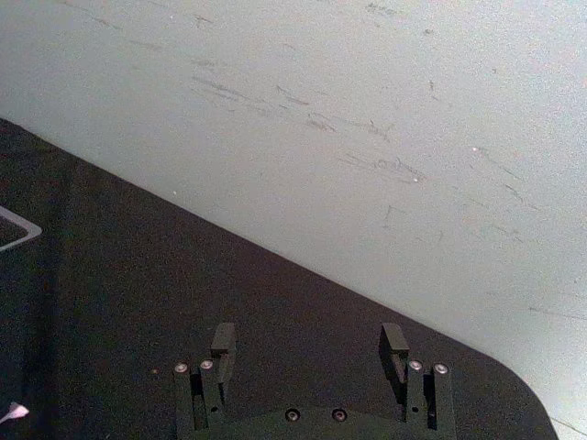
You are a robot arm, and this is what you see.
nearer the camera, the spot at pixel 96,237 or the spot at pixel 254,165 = spot at pixel 96,237
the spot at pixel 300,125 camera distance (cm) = 39.6
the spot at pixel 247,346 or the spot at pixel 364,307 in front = spot at pixel 247,346
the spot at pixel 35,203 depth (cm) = 37.3
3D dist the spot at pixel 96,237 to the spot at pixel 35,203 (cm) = 8.1
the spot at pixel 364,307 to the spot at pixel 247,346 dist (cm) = 16.2
